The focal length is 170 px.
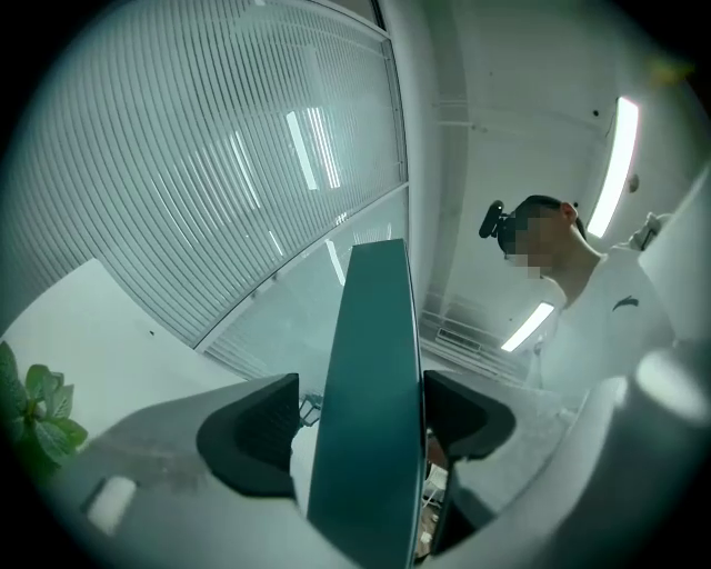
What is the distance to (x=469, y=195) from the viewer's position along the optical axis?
4.958 feet

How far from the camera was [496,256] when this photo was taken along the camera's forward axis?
1671 mm

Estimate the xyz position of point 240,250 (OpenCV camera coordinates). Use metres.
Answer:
(-0.371, -0.115, 0.449)

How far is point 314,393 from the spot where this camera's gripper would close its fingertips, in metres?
1.22

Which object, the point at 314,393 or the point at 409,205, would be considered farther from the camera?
the point at 409,205

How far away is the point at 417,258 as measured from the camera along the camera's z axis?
1.76 m

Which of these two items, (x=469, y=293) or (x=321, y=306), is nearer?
(x=321, y=306)

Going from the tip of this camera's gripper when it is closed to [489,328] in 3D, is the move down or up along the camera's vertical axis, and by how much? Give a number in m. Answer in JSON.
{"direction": "down", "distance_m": 0.605}

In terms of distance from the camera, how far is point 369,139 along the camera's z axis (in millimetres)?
708

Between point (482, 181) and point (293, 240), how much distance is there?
1.92 meters

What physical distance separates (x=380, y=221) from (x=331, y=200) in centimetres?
42.9

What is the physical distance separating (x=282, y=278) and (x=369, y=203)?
622 millimetres

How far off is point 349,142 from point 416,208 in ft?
2.94

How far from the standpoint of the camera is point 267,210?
0.47 metres

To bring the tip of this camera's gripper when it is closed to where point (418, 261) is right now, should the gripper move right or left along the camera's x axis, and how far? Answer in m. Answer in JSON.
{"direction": "right", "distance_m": 0.645}

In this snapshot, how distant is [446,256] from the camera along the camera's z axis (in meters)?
2.16

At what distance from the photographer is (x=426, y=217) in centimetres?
158.7

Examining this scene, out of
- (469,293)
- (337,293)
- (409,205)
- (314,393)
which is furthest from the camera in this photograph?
(469,293)

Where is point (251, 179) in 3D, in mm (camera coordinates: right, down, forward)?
(-322, -322, 396)

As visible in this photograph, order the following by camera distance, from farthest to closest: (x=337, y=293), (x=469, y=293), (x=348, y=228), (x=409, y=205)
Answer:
(x=469, y=293), (x=409, y=205), (x=337, y=293), (x=348, y=228)

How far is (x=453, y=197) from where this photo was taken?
1.65 metres

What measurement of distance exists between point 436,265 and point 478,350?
1.58m

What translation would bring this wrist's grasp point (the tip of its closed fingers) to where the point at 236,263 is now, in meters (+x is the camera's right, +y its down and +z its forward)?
(-0.394, -0.127, 0.340)

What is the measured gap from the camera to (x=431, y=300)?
2802 mm

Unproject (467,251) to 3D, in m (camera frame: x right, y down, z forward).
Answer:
(1.371, -0.459, 1.913)

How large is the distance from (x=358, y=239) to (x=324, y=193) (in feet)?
1.06

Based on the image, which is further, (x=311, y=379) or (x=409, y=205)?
(x=409, y=205)
